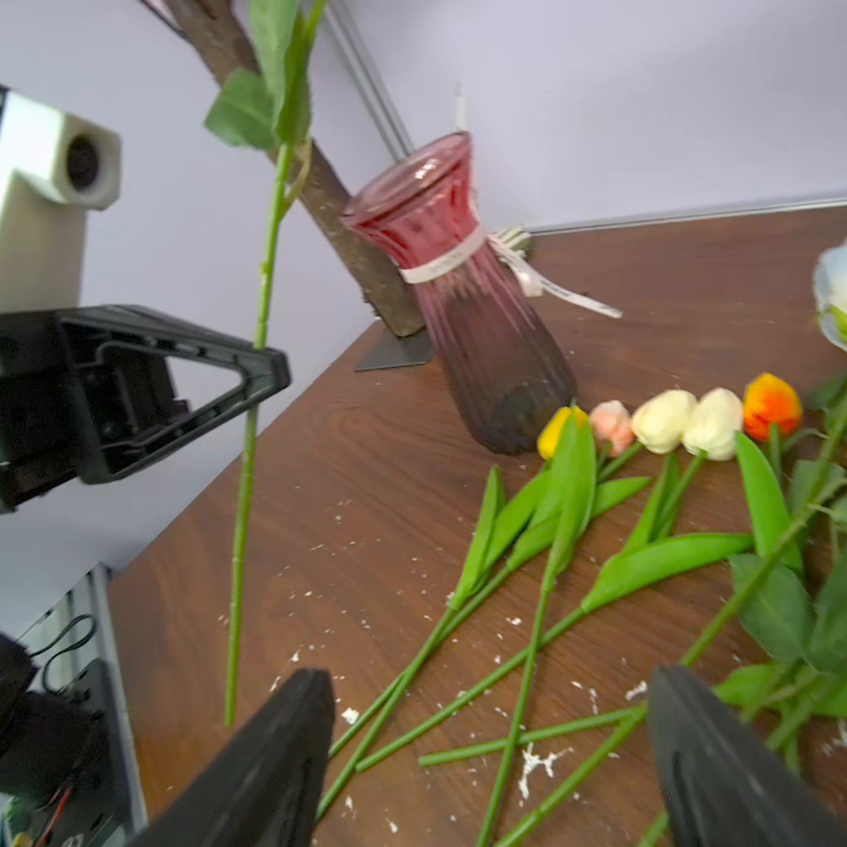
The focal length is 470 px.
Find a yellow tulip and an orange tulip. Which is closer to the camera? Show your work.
Yellow tulip: at (549, 439), depth ≈ 36.6 cm
Orange tulip: at (770, 398), depth ≈ 29.7 cm
Comparison: 29.7 < 36.6
Closer: orange tulip
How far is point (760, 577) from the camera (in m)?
0.241
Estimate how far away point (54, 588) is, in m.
0.654
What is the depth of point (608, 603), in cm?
29.6
